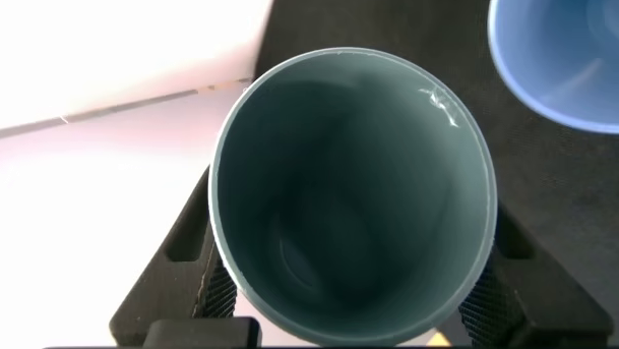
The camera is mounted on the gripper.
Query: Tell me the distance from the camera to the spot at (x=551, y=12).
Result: 6.0 inches.
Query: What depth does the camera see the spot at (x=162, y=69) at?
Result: 14.9 inches.
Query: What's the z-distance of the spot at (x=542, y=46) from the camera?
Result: 5.7 inches.
